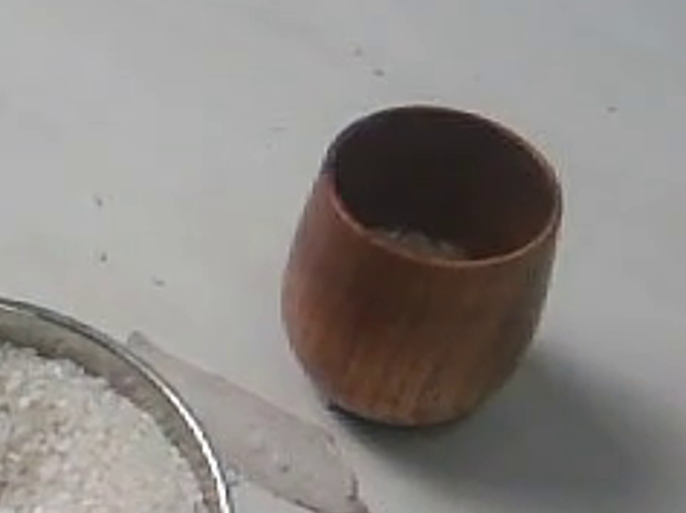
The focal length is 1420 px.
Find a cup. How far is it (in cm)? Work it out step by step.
Location: (424, 357)
Opposite edges: (370, 420), (471, 114)
Size in the image = sqrt((471 - 370)^2 + (420 - 114)^2) = 322 px
Physical size ≈ 9.3 cm
Distance from the camera = focal length * physical size / size in the image = 1420 * 9.3 / 322 = 41.0 cm
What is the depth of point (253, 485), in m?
0.420
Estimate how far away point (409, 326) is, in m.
0.386
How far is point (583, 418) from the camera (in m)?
0.448
